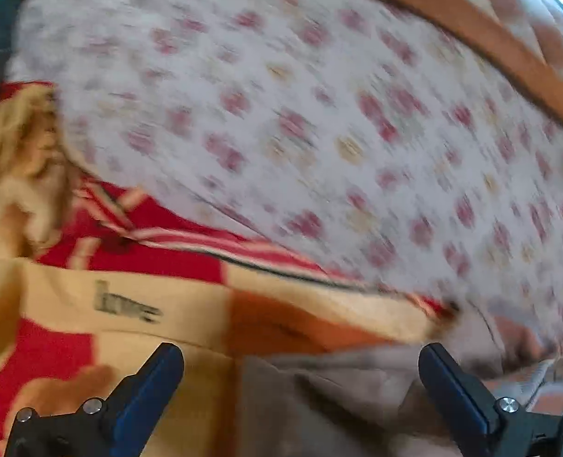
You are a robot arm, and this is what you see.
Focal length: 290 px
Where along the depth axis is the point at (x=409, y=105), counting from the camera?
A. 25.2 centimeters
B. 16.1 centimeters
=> A.
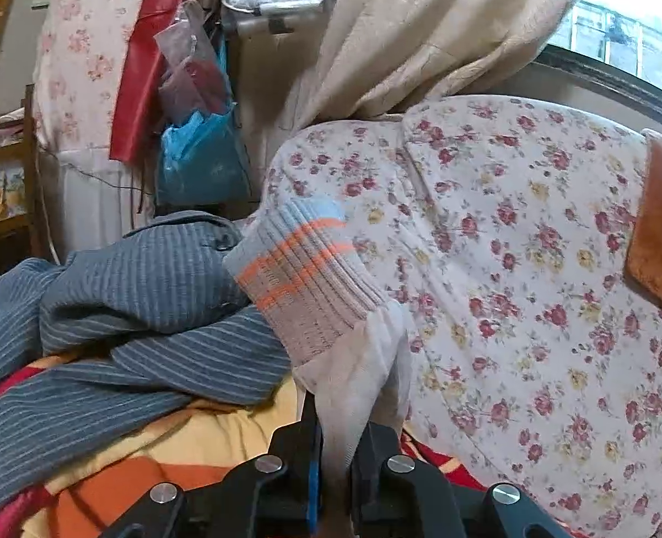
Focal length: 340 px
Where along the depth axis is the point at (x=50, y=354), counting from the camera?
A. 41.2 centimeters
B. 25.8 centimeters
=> B.
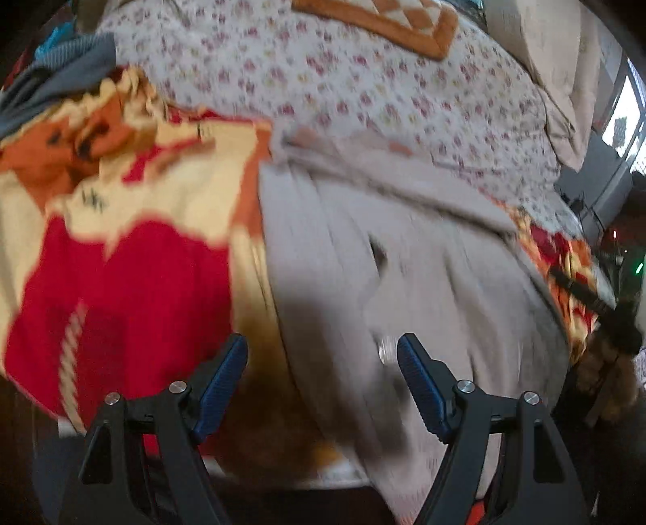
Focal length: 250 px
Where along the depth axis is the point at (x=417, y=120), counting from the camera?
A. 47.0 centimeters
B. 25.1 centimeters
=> A.
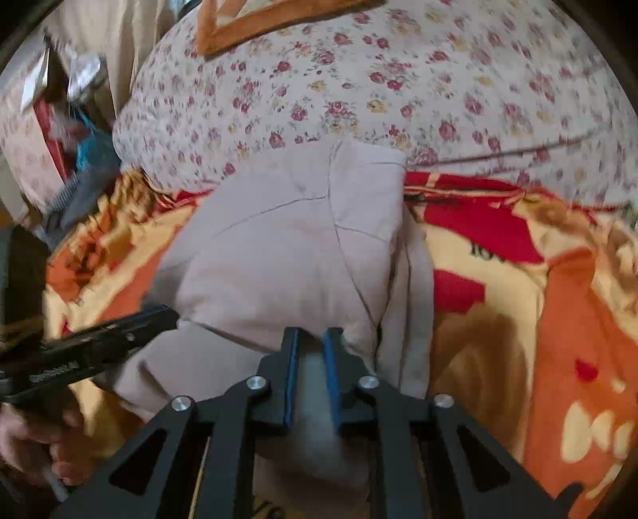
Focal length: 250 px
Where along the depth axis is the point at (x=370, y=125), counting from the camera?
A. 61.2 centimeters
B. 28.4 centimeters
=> B.
